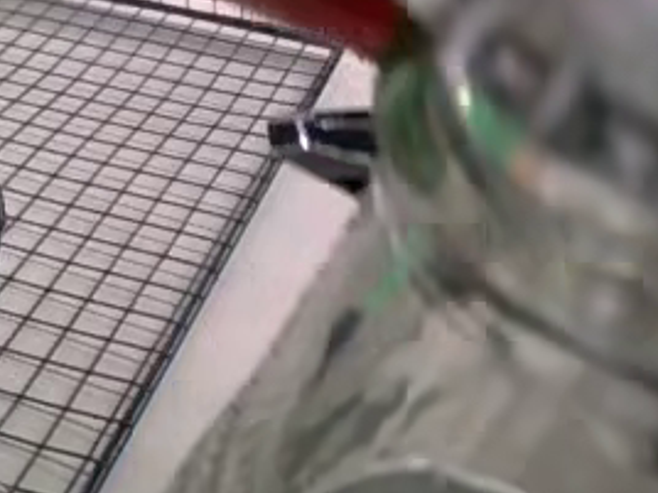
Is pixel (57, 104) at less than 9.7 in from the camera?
no
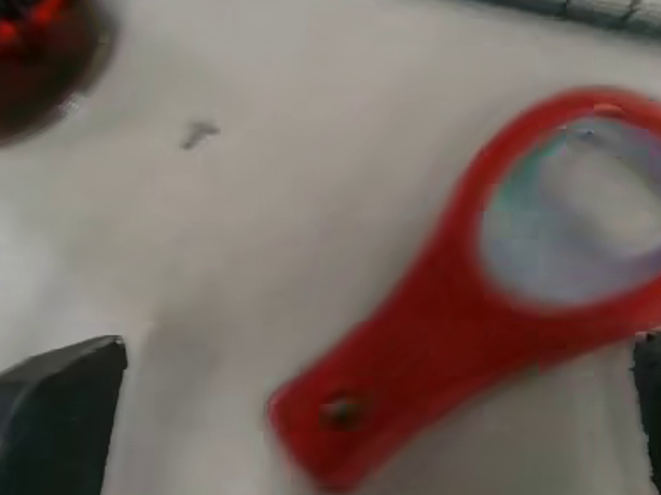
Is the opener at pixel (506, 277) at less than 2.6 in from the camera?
no
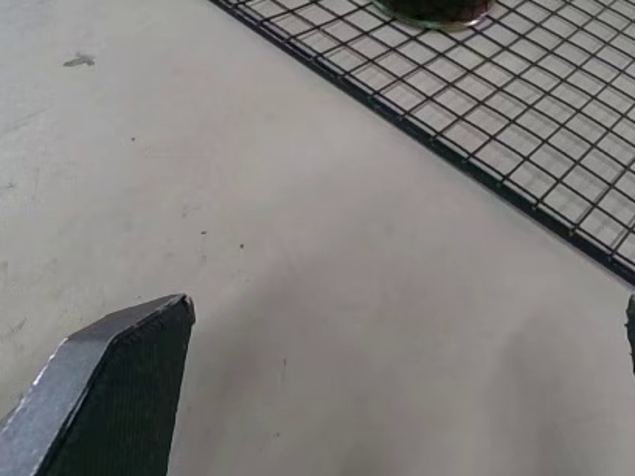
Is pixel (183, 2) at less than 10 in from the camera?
yes
